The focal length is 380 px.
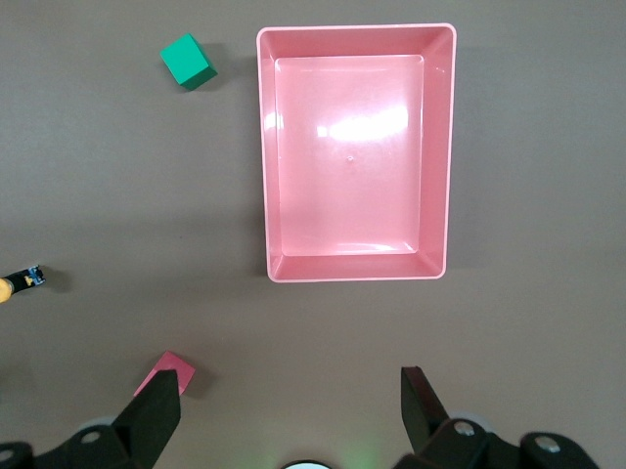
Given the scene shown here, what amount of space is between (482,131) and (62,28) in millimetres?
631

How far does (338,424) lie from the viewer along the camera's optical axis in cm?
67.0

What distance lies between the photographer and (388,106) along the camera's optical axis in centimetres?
55.9

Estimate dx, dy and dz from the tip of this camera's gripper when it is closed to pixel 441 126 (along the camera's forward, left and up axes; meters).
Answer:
(0.335, -0.178, 0.205)

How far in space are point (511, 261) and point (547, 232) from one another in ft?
0.235

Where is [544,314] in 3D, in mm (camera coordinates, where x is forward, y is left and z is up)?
(625, -382, -130)

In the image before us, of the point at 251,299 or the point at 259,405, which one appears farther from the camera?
the point at 259,405

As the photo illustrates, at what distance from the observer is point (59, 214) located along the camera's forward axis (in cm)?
59.3

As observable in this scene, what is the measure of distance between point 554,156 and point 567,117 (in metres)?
0.059

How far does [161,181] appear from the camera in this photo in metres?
0.583

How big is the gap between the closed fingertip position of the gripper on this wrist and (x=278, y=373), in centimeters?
52.0

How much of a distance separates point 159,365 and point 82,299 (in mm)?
171

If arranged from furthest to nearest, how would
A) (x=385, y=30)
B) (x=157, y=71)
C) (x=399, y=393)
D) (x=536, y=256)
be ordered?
(x=399, y=393), (x=536, y=256), (x=157, y=71), (x=385, y=30)

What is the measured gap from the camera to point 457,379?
2.136ft

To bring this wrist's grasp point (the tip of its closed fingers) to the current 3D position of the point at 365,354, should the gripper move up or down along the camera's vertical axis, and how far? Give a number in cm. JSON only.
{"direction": "down", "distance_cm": 14.1}

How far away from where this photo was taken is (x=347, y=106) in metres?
0.560

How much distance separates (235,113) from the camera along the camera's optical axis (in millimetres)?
563

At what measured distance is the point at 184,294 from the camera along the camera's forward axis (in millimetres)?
621

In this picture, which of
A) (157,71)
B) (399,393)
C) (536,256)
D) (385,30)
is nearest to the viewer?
(385,30)

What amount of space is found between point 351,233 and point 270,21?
1.085 ft

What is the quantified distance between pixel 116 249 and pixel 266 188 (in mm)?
290

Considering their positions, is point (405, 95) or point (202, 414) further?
point (202, 414)

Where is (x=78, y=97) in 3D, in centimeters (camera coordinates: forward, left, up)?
(55.8, 35.2, 20.7)

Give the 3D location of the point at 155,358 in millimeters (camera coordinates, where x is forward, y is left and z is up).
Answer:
(644, 274, -209)

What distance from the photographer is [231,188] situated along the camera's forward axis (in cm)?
58.5

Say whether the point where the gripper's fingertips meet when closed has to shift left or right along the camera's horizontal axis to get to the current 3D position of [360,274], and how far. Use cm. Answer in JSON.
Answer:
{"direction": "right", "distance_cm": 7.4}

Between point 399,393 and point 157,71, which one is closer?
point 157,71
